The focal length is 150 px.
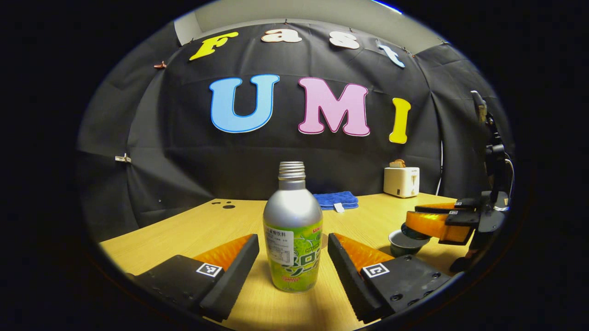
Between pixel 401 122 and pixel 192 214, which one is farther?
pixel 401 122

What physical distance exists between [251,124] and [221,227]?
453 mm

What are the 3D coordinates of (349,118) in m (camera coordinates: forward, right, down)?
(0.602, 0.258, -0.262)

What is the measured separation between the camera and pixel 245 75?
0.52 metres

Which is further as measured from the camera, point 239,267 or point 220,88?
point 220,88

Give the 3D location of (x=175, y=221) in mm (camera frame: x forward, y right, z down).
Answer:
(367, -424, 214)

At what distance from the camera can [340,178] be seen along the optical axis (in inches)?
26.29

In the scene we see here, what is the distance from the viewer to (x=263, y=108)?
0.55 meters

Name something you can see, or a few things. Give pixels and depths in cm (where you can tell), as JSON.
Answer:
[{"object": "coaster", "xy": [324, 239]}, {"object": "bottle", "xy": [292, 230], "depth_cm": 13.2}]

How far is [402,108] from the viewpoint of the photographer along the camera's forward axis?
0.63 m

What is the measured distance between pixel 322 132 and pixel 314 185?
0.27m

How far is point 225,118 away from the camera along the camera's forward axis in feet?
1.77

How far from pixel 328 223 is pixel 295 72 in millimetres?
716

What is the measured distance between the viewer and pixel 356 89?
0.58m

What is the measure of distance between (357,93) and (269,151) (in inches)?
20.88

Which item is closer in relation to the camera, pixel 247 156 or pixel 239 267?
pixel 239 267

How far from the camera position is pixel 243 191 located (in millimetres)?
636

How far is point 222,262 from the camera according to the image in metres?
0.09
